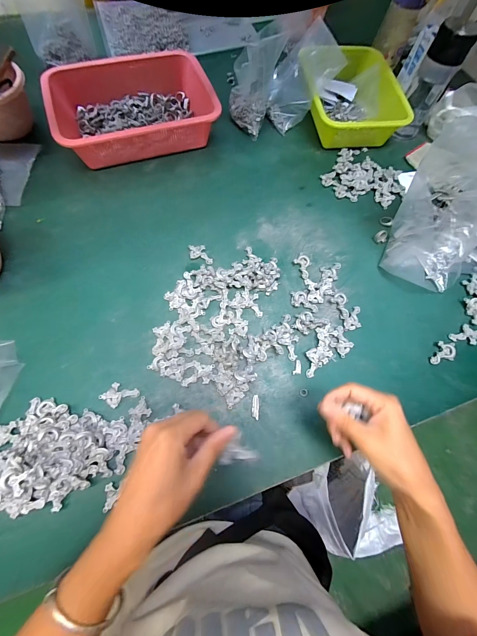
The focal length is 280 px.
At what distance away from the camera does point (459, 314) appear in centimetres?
46.5

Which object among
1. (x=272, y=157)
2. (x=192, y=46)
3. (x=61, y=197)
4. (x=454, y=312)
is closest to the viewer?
(x=454, y=312)

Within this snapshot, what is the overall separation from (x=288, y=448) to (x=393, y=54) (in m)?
0.957

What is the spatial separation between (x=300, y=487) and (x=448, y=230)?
2.098 feet

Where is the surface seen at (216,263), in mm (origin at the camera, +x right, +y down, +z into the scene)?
(-37, -95, 484)

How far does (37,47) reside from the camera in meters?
0.583

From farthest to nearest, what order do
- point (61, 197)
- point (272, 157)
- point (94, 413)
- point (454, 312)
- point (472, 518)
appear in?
point (472, 518), point (272, 157), point (61, 197), point (454, 312), point (94, 413)

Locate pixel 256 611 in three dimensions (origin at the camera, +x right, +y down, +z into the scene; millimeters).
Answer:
(14, 230, 219)

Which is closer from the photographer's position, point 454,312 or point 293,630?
point 293,630

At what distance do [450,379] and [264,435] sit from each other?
0.976ft

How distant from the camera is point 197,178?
0.558 metres

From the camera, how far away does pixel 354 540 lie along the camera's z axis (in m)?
0.682

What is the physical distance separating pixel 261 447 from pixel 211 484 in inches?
3.12

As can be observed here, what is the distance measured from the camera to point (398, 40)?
683 mm

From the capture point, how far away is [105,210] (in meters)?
0.520

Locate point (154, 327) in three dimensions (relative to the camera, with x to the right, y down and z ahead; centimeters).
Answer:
(-12.8, 1.5, 42.5)

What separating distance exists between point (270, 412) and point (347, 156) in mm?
561

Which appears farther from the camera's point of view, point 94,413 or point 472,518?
point 472,518

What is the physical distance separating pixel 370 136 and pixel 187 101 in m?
0.412

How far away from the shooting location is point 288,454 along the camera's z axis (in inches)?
14.68

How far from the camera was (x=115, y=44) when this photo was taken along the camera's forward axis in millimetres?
706

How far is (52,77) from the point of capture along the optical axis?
20.88 inches

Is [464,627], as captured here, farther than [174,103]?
No
